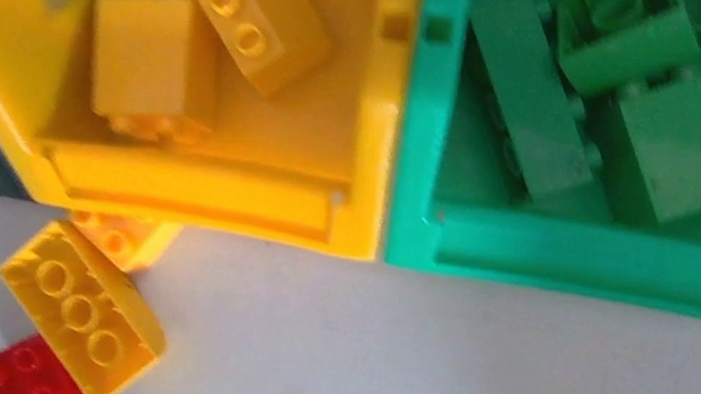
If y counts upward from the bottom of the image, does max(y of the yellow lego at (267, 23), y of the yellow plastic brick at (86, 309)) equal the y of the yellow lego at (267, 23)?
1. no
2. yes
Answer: 2
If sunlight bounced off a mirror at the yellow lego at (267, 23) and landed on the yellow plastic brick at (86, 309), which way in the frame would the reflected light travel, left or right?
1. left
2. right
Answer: 1
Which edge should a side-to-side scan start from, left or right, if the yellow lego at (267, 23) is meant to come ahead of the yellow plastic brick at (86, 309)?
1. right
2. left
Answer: 1
